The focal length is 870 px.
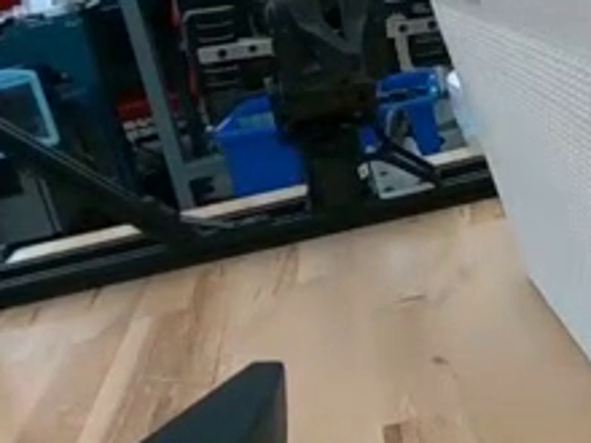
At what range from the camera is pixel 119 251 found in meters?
0.814

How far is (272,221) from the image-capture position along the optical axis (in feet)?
2.509

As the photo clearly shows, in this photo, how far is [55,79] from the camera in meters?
2.777

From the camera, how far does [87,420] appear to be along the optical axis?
0.544m

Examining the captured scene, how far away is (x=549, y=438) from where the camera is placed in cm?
39.7

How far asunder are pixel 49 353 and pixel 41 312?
9.7 centimetres

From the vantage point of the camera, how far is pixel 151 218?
0.781 m

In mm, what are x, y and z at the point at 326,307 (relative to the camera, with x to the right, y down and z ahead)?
(23, 61, 610)

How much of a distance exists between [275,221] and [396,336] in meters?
0.248

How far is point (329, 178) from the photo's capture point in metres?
0.758

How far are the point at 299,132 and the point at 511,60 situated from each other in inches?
15.96

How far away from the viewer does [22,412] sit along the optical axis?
57.6cm

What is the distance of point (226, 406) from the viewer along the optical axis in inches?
3.59

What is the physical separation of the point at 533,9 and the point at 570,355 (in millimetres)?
241

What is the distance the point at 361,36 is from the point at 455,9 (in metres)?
0.156

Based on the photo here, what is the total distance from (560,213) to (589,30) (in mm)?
156

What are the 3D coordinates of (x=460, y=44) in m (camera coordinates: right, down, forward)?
(0.087, -0.092, 0.451)

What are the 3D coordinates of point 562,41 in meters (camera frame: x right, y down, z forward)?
(0.083, -0.056, 0.265)
